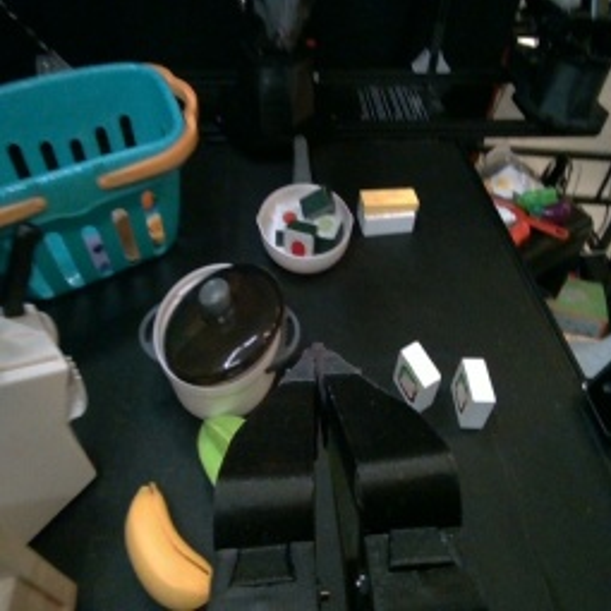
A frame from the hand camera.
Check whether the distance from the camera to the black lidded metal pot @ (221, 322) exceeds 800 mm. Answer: No
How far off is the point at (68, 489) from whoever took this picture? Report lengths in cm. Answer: The depth is 30.3 cm.
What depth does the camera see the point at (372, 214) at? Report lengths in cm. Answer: I'd estimate 47.0 cm.
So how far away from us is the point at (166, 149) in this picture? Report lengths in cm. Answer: Roughly 37.5 cm.
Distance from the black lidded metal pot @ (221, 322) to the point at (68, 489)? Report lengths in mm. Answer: About 160 mm apart.
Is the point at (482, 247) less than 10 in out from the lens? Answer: No
